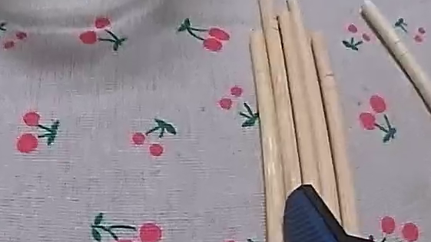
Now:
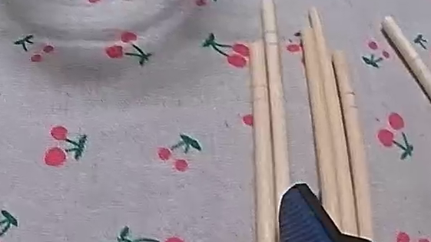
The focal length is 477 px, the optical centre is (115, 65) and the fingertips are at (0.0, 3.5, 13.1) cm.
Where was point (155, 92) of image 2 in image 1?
[129, 77]
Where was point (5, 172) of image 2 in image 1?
out of view
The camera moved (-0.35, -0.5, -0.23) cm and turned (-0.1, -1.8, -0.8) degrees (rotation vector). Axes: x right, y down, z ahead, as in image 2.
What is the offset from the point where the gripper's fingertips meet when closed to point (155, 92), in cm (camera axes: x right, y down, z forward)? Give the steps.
Same point in image 1: (129, 77)
Lens distortion: small
Corrected for the turn = (129, 77) rotated by (0.1, 1.8, 0.8) degrees = (144, 76)
Shift in y = 76 − 92 = -16 px
Pixels from centre = 76 − 65 = 11 px
Depth = (focal length × move down − pixels from centre × move ahead) / shift = (477 × (-0.5) − 11 × (-0.23)) / (-16) = (-238.5 − (-2.53)) / (-16) = -235.97 / (-16) = 14.7 cm
Right of the camera = (x − centre x) × depth / focal length = (155 − 115) × 14.7 / 477 = 1.2 cm
Down from the camera = (y − centre y) × depth / focal length = (92 − 65) × 14.7 / 477 = 0.8 cm
From the fingertips = (right, down, depth) − fingertips = (1.2, 0.8, 14.7) − (0.0, 3.5, 13.1) = (1.2, -2.7, 1.6) cm
Would closing now pinch that exact spot? no
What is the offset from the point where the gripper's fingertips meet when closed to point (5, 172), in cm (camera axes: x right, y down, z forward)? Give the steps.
Same point in image 1: out of view, so can't triangulate
Depth ≈ 13.9 cm
Right of the camera ≈ -3.3 cm
Down from the camera ≈ 3.3 cm
From the fingertips = (right, down, depth) − fingertips = (-3.3, 3.3, 13.9) − (0.0, 3.5, 13.1) = (-3.3, -0.2, 0.8) cm
Would closing now pinch that exact spot? maybe
